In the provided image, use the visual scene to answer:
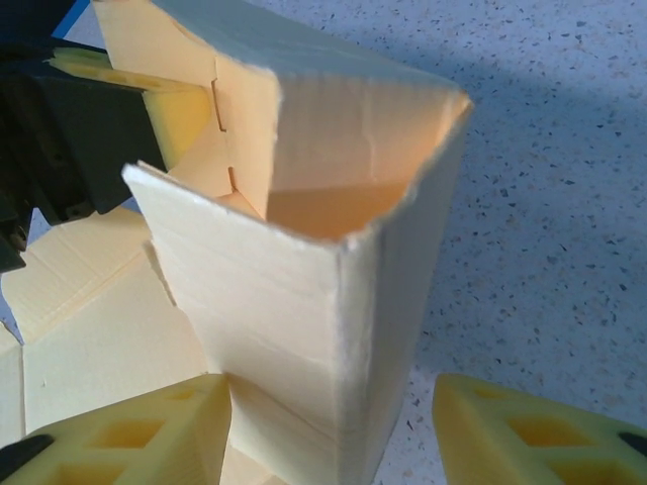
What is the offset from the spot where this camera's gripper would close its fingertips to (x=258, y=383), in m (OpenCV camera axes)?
(-0.016, -0.005, -0.008)

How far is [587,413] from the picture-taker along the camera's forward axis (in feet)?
0.229

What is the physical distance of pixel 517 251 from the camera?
183 millimetres

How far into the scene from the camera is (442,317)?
0.612 feet

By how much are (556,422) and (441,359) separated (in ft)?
0.371

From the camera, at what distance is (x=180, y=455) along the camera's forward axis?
0.216 feet

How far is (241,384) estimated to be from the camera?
90mm

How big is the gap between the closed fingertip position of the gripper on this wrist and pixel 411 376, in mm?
101

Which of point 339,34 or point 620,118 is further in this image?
point 339,34

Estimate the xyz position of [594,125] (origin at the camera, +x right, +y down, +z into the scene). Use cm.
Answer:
(13.0, -5.8, 18.8)

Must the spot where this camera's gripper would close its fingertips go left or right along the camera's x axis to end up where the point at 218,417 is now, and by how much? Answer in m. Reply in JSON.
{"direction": "left", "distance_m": 0.025}

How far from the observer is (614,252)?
0.166m

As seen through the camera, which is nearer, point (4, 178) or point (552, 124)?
point (4, 178)

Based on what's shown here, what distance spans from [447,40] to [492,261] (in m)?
0.148

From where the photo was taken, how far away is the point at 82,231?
20.0 cm

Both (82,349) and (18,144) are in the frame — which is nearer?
(18,144)

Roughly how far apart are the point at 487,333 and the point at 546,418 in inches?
4.35

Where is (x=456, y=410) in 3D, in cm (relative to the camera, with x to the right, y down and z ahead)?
(2.6, 3.3, 7.9)

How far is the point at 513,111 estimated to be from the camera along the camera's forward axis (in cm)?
20.9

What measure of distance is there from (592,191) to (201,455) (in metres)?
0.190

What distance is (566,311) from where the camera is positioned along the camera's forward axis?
16.6 centimetres

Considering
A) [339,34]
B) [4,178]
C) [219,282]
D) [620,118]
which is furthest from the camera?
[339,34]

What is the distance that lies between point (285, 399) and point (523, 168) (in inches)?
6.76

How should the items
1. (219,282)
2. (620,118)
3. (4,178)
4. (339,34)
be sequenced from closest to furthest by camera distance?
(219,282) → (4,178) → (620,118) → (339,34)

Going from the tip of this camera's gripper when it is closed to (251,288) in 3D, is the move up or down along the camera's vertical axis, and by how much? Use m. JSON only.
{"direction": "up", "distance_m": 0.028}

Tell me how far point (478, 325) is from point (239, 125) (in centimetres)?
14.5

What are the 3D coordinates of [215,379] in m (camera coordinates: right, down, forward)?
(-0.024, 0.029, 0.087)
